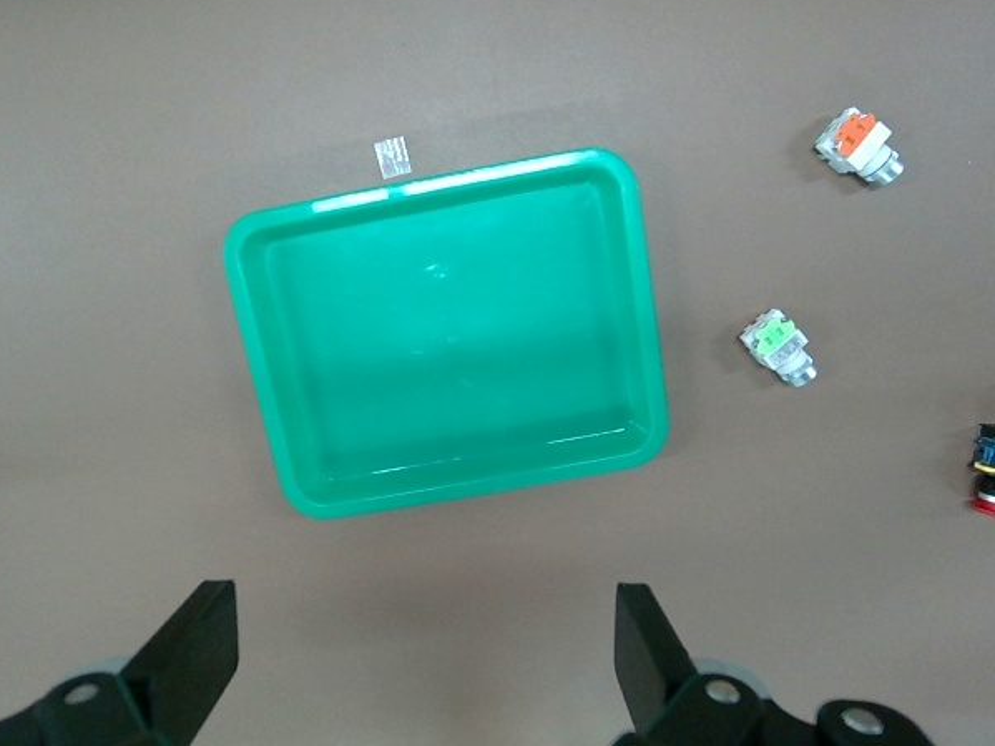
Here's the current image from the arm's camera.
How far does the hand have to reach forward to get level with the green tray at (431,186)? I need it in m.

around 0.359 meters

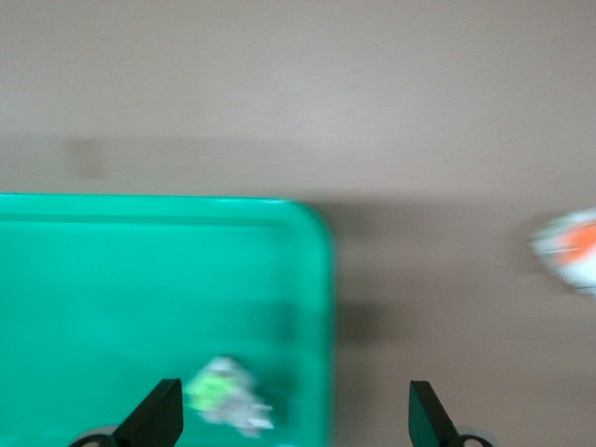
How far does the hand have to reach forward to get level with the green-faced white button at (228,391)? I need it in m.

around 0.142 meters

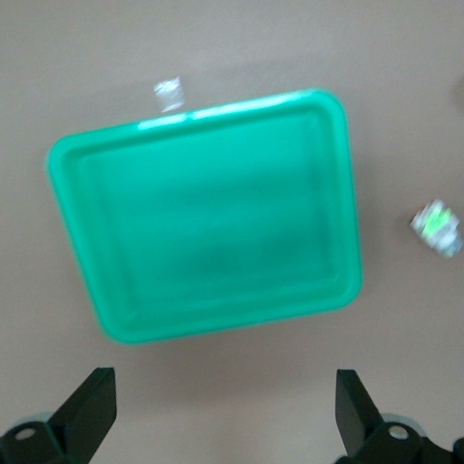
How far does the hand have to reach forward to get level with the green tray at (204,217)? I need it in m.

around 0.307 meters

